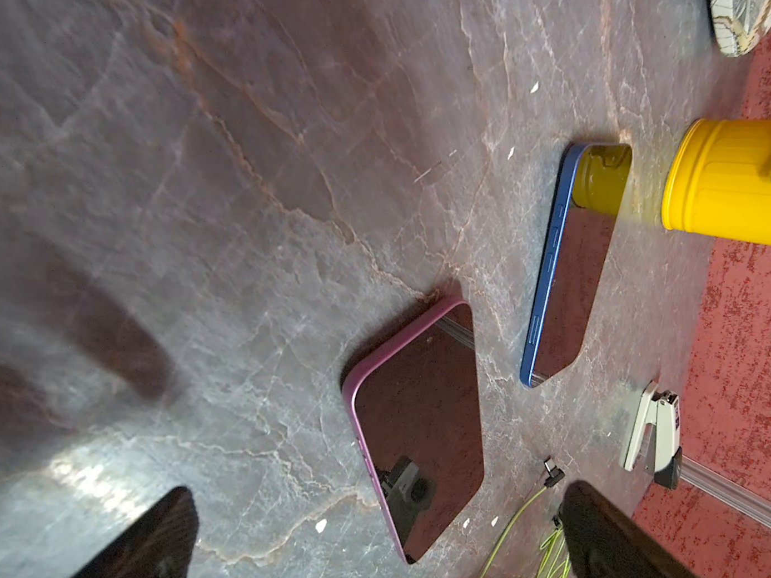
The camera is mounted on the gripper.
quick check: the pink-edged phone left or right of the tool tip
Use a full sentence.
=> Relative to my fingers, the pink-edged phone is on my right.
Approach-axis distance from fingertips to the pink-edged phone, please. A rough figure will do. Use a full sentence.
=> The forward distance from the fingertips along the gripper's axis to the pink-edged phone is 7cm.
